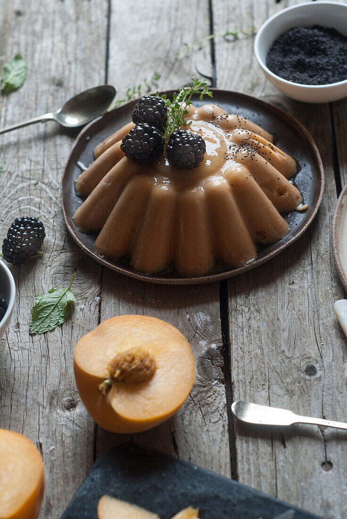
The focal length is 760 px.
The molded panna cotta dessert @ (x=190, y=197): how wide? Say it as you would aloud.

One hundred fifty millimetres.

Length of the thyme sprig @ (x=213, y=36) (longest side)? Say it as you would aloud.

Seventy-two millimetres.

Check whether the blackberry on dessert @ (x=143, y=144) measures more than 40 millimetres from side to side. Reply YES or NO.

NO.

